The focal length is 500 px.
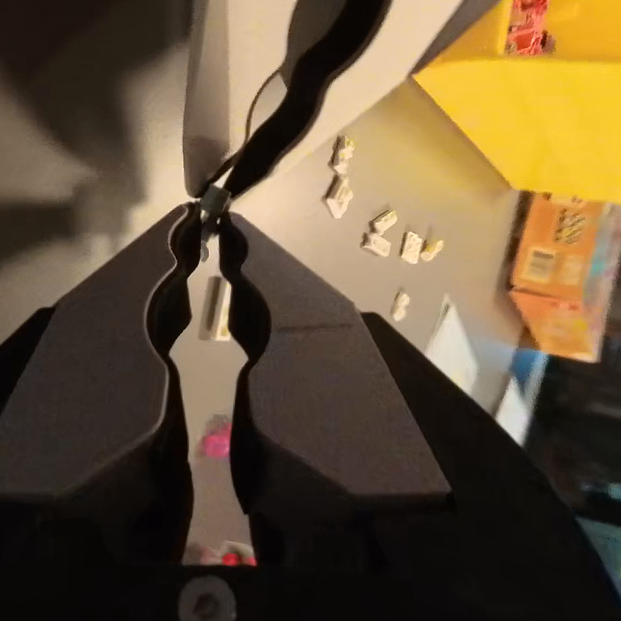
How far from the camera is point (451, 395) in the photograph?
0.086 metres

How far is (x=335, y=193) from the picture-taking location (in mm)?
243

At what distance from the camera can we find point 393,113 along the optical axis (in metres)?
0.285

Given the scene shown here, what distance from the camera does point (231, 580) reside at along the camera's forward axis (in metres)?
0.055

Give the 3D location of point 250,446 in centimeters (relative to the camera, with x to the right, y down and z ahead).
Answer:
(-1.0, 2.0, 7.7)

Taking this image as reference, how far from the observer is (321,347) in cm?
9.0

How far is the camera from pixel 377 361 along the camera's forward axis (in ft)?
0.294

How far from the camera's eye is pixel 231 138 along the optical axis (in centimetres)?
12.9

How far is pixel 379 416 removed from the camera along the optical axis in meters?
0.080

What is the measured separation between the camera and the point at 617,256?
2.351 ft

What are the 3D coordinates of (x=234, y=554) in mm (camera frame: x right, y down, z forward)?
(-33, 98, 213)

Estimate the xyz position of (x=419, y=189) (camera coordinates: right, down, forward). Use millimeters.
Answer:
(66, -79, 335)
